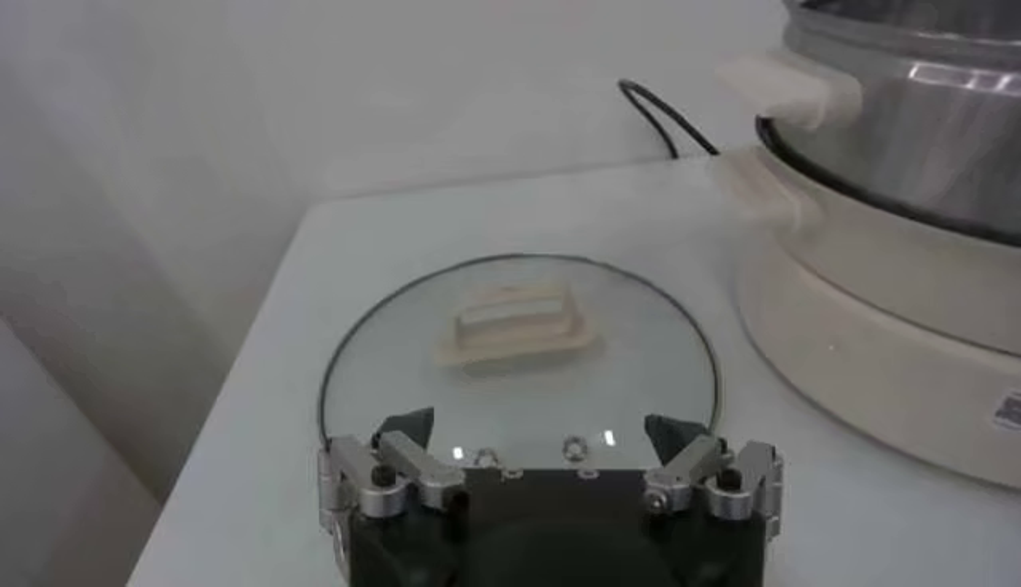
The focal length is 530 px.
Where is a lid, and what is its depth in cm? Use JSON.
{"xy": [544, 350], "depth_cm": 34.5}
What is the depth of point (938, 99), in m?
0.209
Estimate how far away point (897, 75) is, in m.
0.217
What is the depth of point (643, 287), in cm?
43.1
